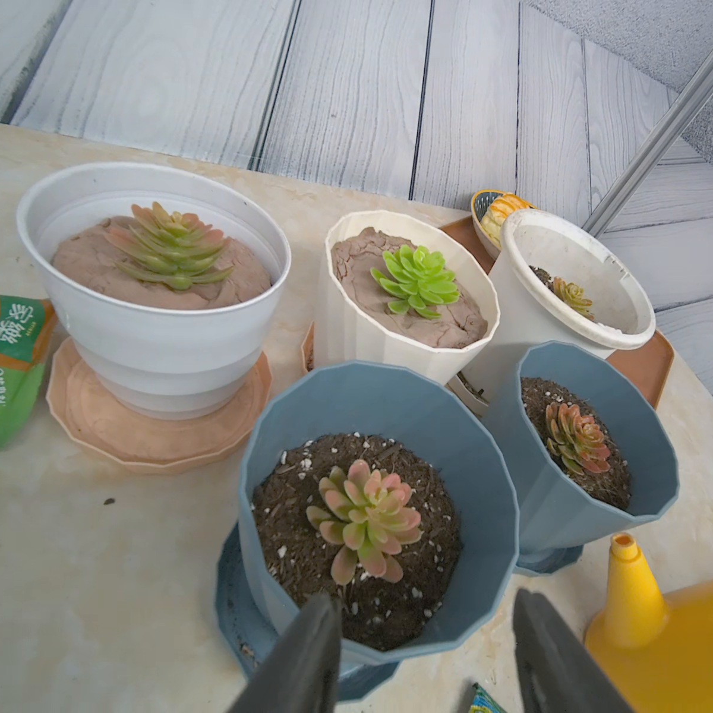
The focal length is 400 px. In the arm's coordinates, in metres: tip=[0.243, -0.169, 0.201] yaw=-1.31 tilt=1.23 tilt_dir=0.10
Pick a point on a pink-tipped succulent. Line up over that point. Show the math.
Pink-tipped succulent: at (364, 521)
Spot straight below the gripper: (278, 691)
Offset right in the picture ≈ 0.015 m
Offset up in the picture ≈ 0.059 m
Picture right, in the arm's axes = (cos(yaw), sin(yaw)) = (cos(-1.31), sin(-1.31)) = (0.258, -0.966)
Picture up, in the arm's axes = (-sin(yaw), cos(yaw)) = (0.966, 0.258)
Move = offset right × picture right + offset up × picture up = 0.015 × (0.258, -0.966) + 0.059 × (0.966, 0.258) = (0.061, 0.001) m
Goal = tip + move = (0.243, -0.169) + (0.061, 0.001) = (0.304, -0.168) m
Length of the move = √(0.061² + 0.001²) = 0.061 m
Already lined up (within 0.02 m)? 0.061 ≥ 0.02, so no
